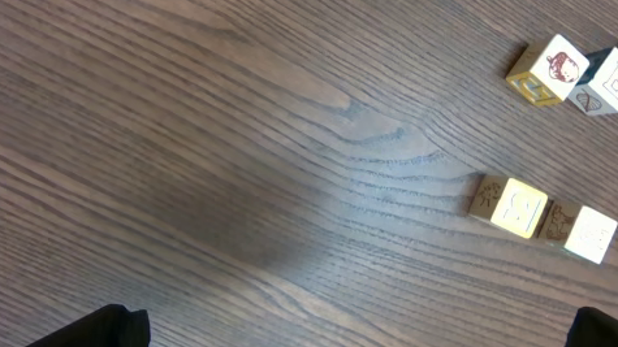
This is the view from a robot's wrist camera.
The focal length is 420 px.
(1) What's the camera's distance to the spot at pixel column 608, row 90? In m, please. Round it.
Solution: I'd estimate 0.26 m.
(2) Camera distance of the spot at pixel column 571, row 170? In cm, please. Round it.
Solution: Its depth is about 29 cm.
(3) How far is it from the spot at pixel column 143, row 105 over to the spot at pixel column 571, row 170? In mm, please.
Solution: Approximately 290 mm.
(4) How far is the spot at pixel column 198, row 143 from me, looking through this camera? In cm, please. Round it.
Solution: Estimated at 26 cm.
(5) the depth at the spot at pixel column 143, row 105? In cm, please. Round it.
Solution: Its depth is about 26 cm.
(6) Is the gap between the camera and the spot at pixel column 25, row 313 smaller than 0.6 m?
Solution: Yep
